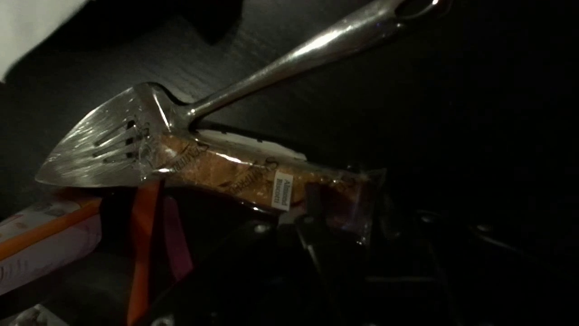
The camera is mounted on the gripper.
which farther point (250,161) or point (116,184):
point (116,184)
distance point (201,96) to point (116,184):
0.087 m
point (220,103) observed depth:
0.196 m
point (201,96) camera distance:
0.205 m
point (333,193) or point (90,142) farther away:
point (90,142)
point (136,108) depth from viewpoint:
0.212 m
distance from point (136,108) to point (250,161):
0.091 m
